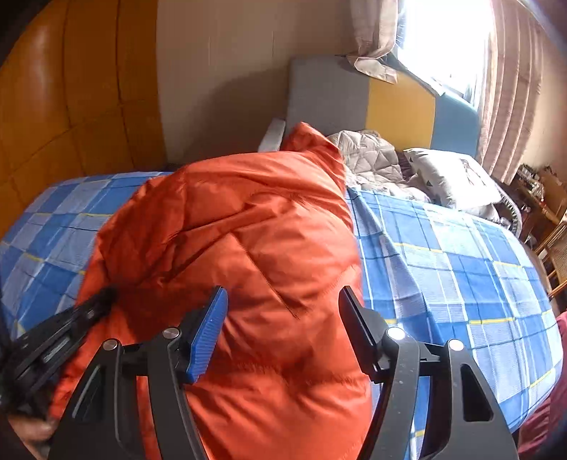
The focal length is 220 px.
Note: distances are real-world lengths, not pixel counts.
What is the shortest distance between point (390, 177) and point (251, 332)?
0.89 metres

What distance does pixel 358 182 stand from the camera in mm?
741

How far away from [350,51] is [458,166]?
788 mm

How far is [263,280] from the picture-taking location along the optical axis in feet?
0.44

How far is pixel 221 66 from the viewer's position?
1073mm

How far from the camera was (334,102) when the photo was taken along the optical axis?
0.89 meters

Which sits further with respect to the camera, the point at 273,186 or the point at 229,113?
the point at 229,113

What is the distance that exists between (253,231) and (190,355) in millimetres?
95

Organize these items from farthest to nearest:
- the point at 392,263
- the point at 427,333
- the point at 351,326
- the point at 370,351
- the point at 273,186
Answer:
the point at 392,263 → the point at 427,333 → the point at 273,186 → the point at 351,326 → the point at 370,351

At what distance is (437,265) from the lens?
328 mm

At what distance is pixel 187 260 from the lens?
0.473 ft

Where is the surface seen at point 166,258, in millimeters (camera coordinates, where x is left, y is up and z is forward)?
(87, -21, 148)

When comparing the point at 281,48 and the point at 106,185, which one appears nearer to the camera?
the point at 106,185

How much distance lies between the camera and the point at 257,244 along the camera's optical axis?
144mm

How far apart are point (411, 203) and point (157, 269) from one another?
0.53 meters

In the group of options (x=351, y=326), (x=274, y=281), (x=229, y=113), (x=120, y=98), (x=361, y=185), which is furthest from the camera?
(x=229, y=113)

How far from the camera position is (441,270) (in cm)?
32.0

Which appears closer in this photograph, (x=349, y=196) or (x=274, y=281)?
(x=274, y=281)

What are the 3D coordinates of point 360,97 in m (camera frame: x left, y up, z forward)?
(-0.361, 0.626, 0.862)

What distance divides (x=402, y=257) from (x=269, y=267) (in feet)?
0.90

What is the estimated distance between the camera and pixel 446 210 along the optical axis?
473mm

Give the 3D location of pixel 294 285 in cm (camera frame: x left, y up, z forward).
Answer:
(-0.7, -3.4, 13.3)

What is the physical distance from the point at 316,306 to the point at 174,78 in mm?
1660
